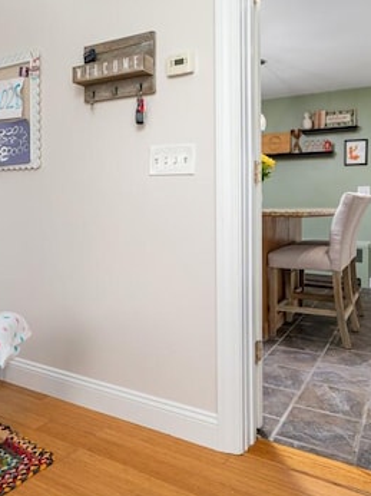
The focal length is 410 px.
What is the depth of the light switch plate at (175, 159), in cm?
168.7
